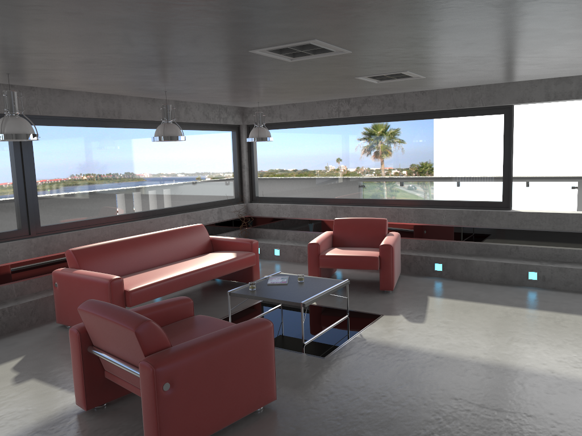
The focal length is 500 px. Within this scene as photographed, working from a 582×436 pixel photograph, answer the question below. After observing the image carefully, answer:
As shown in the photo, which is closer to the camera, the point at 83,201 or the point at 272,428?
the point at 272,428

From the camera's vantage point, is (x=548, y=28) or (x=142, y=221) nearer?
(x=548, y=28)

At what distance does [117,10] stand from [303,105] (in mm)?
6344

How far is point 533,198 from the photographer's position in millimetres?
9213

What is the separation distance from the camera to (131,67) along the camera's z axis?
165 inches

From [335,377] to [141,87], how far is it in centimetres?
356

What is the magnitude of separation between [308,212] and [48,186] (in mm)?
4268

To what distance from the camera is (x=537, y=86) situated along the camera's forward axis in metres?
6.78

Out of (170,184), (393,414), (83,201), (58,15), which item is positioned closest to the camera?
(58,15)

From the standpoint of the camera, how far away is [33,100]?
6078mm

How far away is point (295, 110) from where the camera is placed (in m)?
8.86

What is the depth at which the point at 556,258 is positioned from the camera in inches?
272

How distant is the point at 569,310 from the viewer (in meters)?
5.74

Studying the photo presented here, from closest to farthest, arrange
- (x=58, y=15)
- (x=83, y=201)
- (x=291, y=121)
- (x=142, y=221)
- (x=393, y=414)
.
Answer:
(x=58, y=15)
(x=393, y=414)
(x=83, y=201)
(x=142, y=221)
(x=291, y=121)

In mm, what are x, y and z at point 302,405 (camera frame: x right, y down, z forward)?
(88, 1412, 3800)

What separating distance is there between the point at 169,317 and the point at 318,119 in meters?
5.42

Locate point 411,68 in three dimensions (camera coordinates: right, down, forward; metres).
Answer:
(1.13, -1.41, 4.73)

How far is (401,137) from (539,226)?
244cm

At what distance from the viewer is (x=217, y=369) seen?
334cm

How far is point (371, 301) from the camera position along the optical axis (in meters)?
6.35

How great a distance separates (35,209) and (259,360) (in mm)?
4108

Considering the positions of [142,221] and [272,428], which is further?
[142,221]

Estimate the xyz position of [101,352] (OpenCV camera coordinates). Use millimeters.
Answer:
(-1351, 958, 3593)
